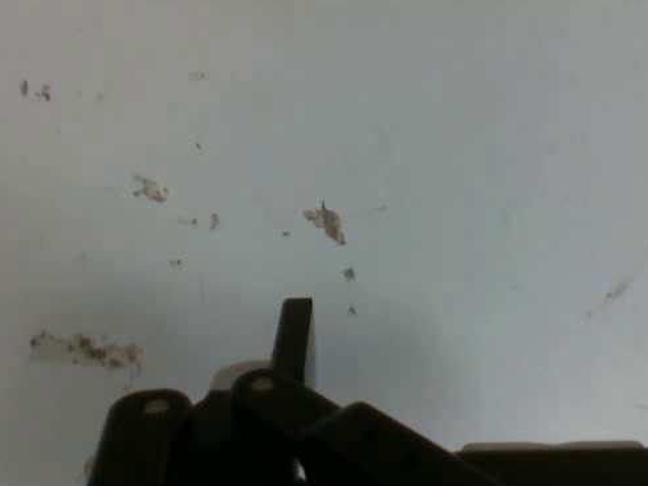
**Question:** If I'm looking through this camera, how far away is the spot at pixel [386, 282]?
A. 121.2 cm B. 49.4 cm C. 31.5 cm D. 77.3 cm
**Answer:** C

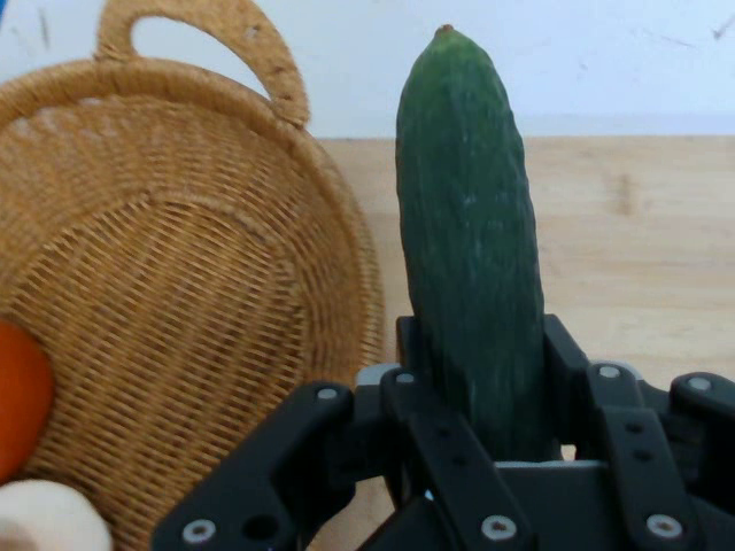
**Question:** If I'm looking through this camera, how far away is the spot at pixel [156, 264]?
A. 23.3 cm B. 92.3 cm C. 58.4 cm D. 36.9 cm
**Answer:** D

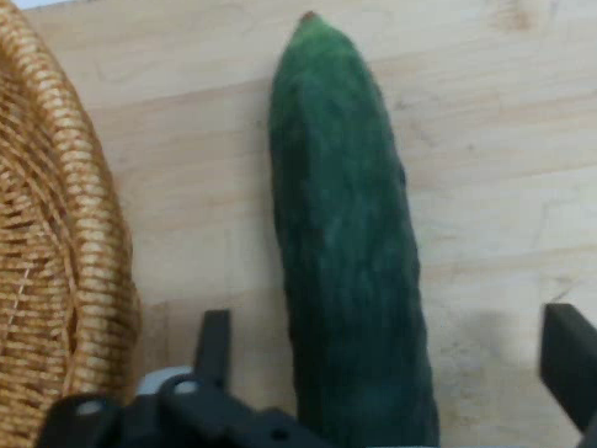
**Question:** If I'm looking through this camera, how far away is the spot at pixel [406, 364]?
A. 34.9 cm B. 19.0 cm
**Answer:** B

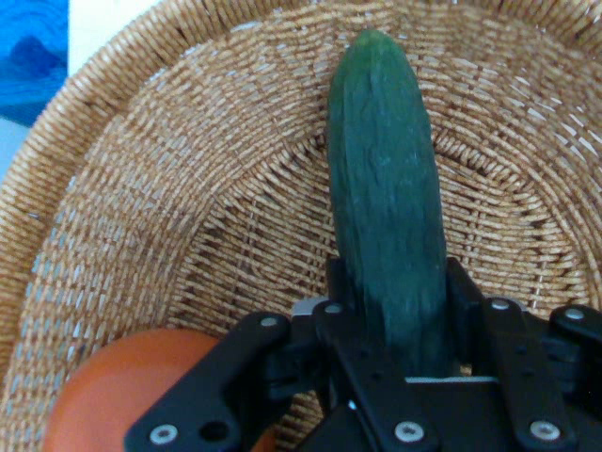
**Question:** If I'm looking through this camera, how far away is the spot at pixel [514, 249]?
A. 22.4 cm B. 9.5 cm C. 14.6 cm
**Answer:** A

